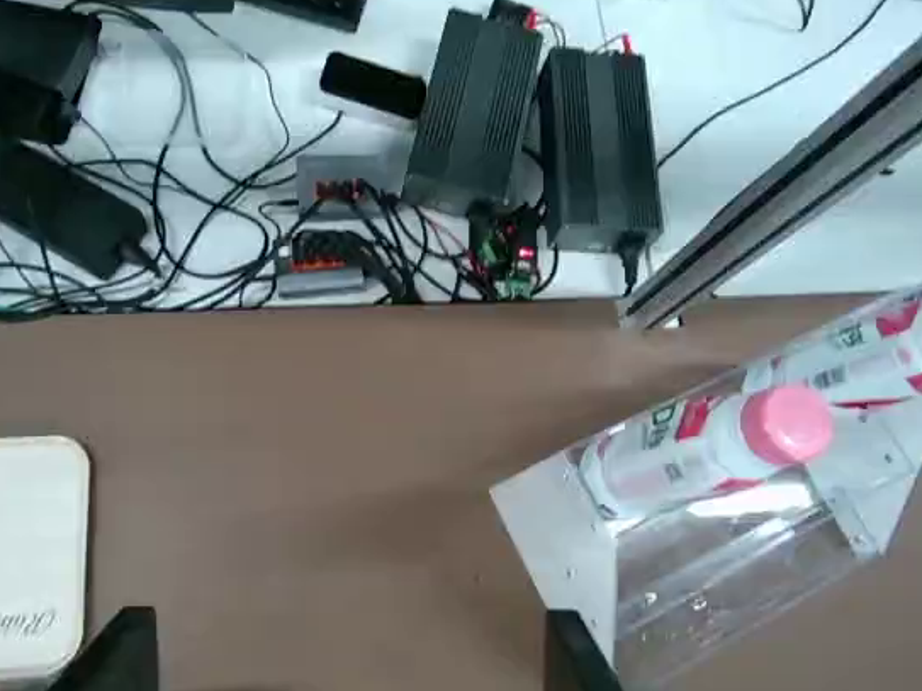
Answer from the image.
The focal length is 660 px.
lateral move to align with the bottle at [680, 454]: right 17 cm
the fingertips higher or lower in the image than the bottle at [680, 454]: lower
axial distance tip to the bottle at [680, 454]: 23 cm
